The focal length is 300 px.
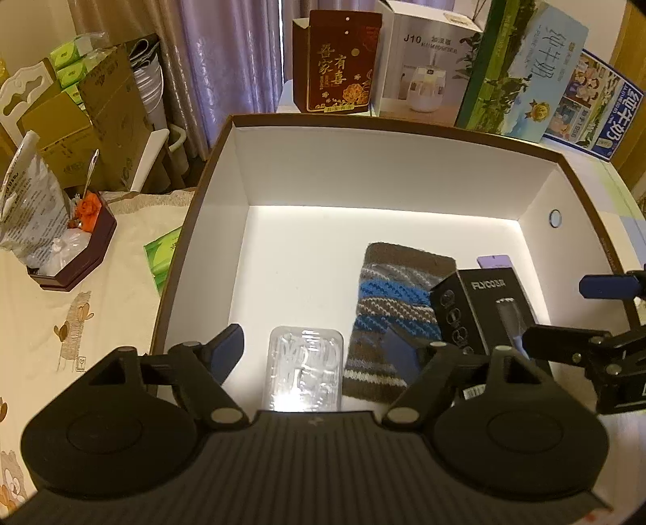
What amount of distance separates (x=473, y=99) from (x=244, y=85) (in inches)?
47.82

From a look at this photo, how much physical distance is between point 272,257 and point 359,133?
143mm

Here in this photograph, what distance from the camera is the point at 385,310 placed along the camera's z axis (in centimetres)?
23.9

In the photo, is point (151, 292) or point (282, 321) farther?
point (151, 292)

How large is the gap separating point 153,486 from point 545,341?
0.553ft

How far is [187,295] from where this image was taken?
16.8cm

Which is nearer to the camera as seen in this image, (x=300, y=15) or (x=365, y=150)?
(x=365, y=150)

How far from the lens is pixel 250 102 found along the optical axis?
1.359 m

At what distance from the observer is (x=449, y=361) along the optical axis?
0.280ft

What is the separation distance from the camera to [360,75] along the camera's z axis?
383 millimetres

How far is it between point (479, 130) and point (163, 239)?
0.610m

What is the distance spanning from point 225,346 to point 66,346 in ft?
2.207

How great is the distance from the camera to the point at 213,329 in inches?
8.35

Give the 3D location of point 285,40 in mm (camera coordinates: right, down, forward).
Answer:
(-132, -942, 1069)

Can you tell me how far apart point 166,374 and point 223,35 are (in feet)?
4.719

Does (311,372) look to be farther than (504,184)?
No

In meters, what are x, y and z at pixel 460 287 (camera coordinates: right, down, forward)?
(0.111, 0.025, 0.213)

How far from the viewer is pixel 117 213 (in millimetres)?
700

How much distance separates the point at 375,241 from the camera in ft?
1.003

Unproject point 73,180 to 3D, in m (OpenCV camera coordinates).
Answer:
(-0.738, -0.229, 0.674)

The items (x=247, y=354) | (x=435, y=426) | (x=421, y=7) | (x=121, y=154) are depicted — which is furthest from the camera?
(x=121, y=154)

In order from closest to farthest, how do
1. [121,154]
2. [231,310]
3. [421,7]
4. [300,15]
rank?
[231,310], [421,7], [121,154], [300,15]

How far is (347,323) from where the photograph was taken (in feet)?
0.851
